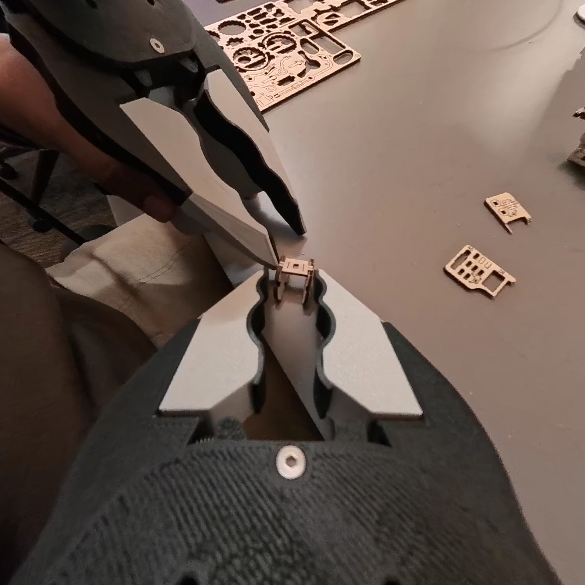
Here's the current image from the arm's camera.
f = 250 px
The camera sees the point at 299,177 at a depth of 0.20 m.
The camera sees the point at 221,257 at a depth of 0.17 m.
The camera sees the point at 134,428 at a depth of 0.06 m.
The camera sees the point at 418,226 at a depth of 0.18 m.
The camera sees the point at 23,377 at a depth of 0.12 m.
